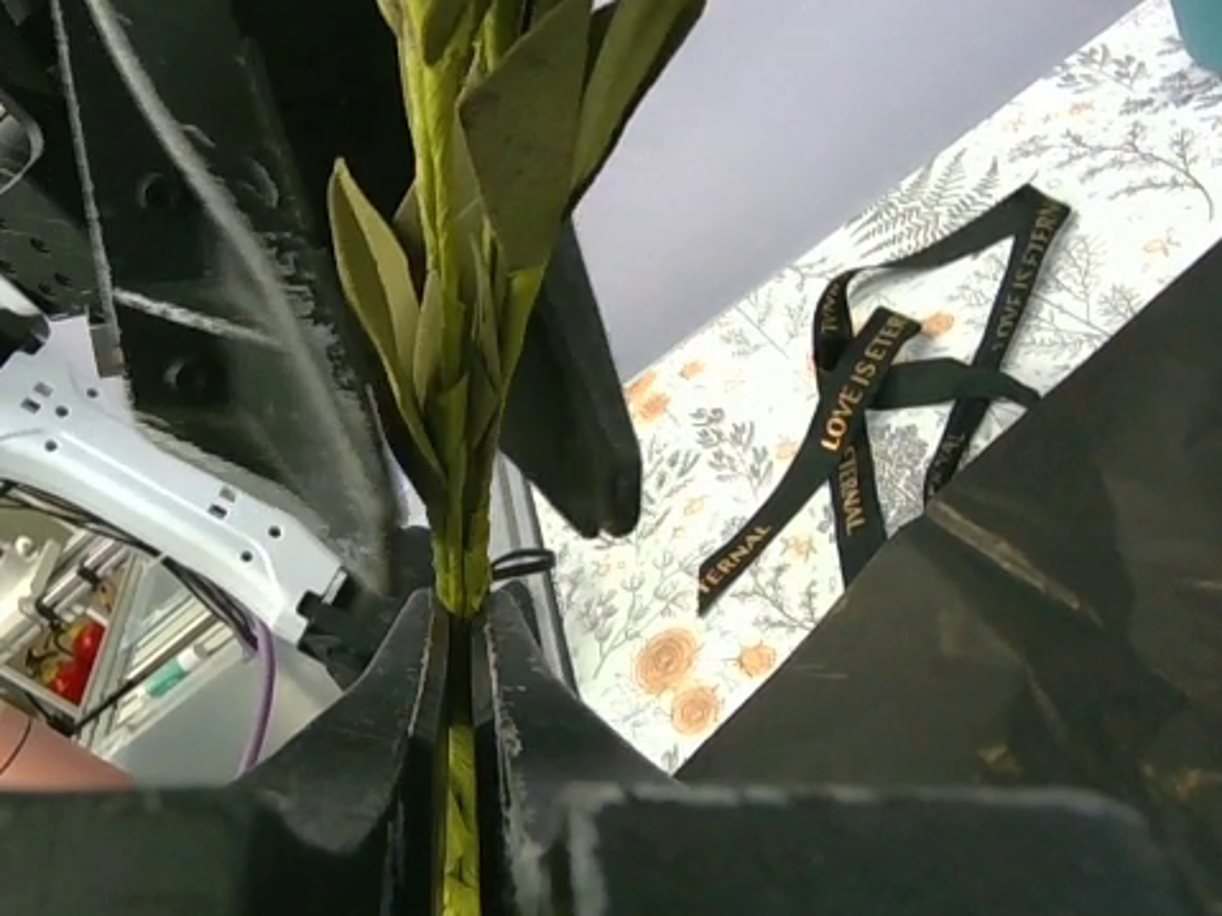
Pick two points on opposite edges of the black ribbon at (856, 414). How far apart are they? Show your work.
True size ≈ 27.5 cm
Opposite edges: (699, 568), (1068, 209)
Size in the image = √((1068 − 699)² + (568 − 209)²) = 515 px
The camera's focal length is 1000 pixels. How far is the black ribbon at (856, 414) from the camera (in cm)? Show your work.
Distance from the camera = focal length × true size / size in the image = 1000 × 27.5 / 515 = 53.4 cm
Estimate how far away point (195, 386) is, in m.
0.17
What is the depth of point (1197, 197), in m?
0.48
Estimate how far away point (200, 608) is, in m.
1.01
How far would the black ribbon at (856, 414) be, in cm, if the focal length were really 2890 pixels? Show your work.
Distance from the camera = focal length × true size / size in the image = 2890 × 27.5 / 515 = 154.3 cm
